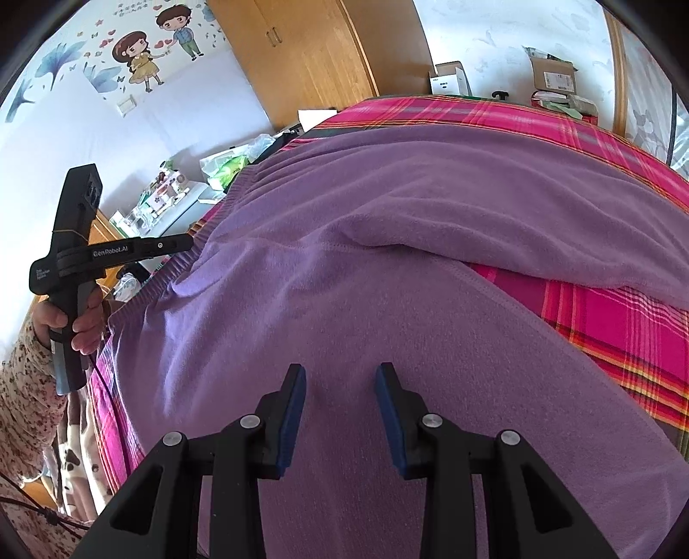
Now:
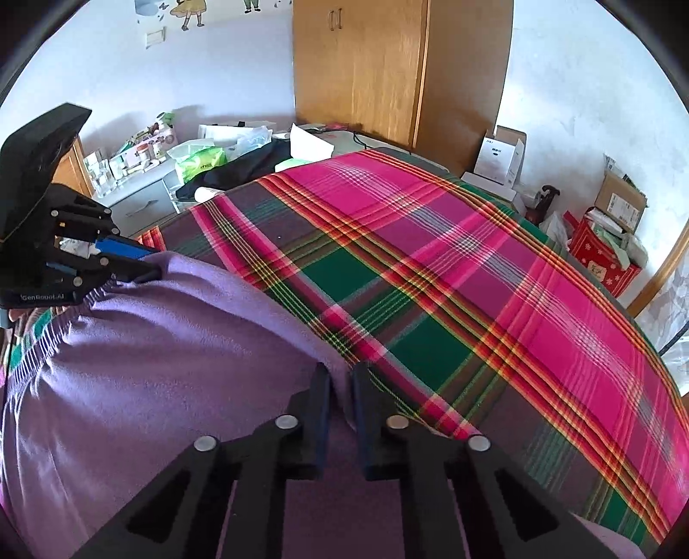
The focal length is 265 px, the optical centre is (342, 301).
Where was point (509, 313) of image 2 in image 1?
[467, 118]
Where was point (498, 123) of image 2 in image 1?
[435, 63]
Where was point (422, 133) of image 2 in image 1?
[383, 93]
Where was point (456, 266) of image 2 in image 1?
[434, 115]
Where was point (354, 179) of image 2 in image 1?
[365, 110]
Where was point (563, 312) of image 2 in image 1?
[498, 113]
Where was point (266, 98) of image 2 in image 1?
[243, 121]
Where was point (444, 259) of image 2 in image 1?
[428, 115]
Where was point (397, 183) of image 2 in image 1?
[388, 104]
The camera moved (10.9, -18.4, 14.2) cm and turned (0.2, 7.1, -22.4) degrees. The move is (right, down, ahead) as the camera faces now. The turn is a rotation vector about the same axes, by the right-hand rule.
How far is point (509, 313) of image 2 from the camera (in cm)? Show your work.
Same point in image 1: (467, 118)
Lens distortion: too large to triangulate
Depth by eye: about 15.6 cm
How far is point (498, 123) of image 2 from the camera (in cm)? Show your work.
Same point in image 1: (435, 63)
Lens distortion: too large to triangulate
Depth by eye: about 82.5 cm
